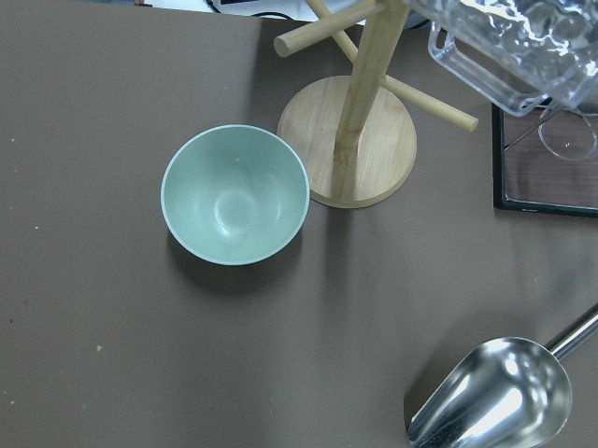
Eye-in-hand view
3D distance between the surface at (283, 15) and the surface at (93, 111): 30.7 centimeters
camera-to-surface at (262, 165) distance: 43.3 centimeters
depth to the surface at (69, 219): 43.9 centimeters
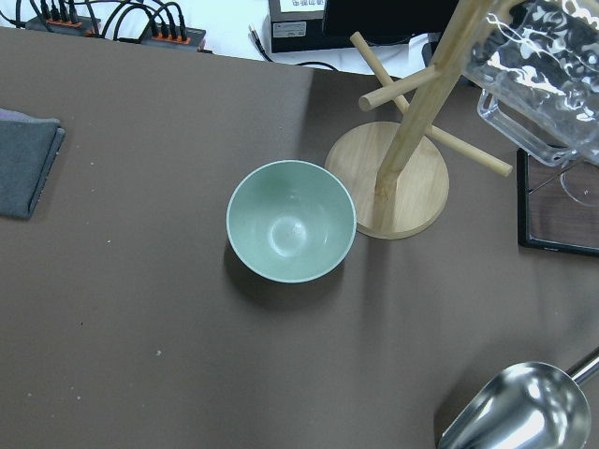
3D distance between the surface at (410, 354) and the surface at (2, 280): 45.2 centimeters
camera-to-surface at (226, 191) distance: 51.5 centimeters
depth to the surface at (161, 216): 50.3 centimeters
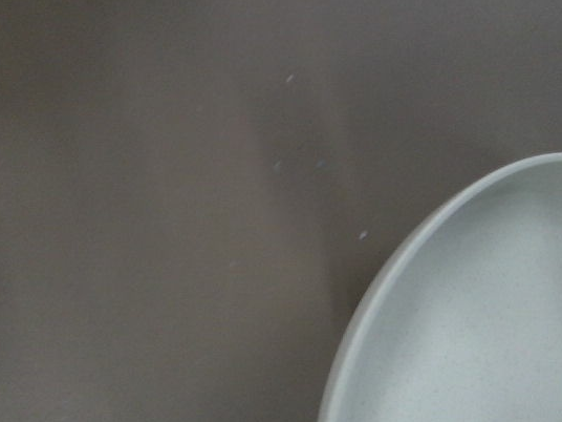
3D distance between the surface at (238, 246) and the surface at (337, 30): 9.7 centimeters
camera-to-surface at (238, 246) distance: 19.9 centimeters
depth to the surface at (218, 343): 19.8 centimeters
